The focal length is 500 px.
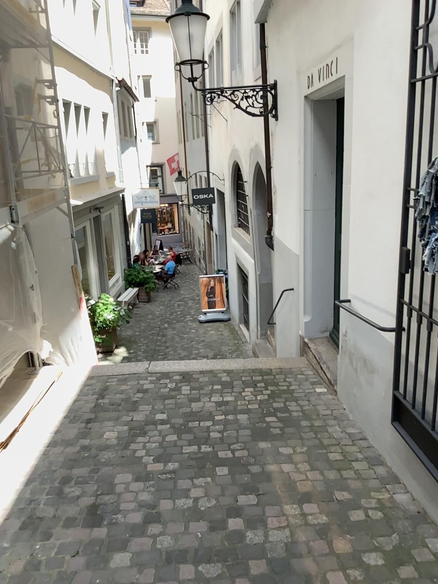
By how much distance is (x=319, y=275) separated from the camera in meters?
4.95

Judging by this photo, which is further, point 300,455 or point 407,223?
point 300,455

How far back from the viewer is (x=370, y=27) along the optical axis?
2787 mm

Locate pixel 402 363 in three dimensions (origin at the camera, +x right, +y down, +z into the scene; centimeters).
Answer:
(94, 36, 253)

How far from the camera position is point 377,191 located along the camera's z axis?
2.82 m

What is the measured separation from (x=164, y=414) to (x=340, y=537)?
72.4 inches

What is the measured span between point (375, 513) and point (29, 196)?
4049mm

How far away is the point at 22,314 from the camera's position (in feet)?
14.7

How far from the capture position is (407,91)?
2.27m

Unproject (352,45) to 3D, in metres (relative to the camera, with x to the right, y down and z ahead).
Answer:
(0.84, -1.55, 3.10)

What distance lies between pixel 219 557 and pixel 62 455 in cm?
145

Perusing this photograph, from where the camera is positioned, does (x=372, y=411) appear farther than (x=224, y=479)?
Yes

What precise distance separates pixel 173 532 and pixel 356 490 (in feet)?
3.26

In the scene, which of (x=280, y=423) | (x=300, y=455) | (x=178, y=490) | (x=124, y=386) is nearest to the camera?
(x=178, y=490)

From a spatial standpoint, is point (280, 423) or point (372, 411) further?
point (280, 423)

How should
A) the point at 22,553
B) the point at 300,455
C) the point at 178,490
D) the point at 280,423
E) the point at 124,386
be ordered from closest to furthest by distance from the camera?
the point at 22,553 → the point at 178,490 → the point at 300,455 → the point at 280,423 → the point at 124,386

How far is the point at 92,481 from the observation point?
9.39 feet

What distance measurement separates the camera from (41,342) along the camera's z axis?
4.65 m

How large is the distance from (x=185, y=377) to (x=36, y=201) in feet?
7.52

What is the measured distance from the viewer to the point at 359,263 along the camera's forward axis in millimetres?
3228

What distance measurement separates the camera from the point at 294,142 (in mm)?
4951

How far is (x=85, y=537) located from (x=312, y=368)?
293 centimetres

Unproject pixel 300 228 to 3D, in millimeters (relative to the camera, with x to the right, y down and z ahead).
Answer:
(820, -632, 4943)
